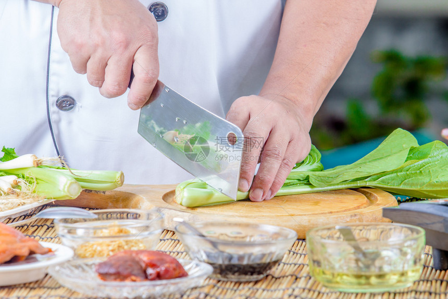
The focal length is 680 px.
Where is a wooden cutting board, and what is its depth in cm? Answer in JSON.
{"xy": [247, 210], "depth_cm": 86.1}
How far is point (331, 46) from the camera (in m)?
1.037
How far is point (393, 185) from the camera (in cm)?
95.6
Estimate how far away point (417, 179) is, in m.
0.937
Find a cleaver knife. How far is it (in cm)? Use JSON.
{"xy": [193, 138], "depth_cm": 84.8}
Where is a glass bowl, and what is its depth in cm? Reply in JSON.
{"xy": [237, 247], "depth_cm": 58.6}
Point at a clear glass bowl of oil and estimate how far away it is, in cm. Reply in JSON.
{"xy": [365, 256], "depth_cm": 56.3}
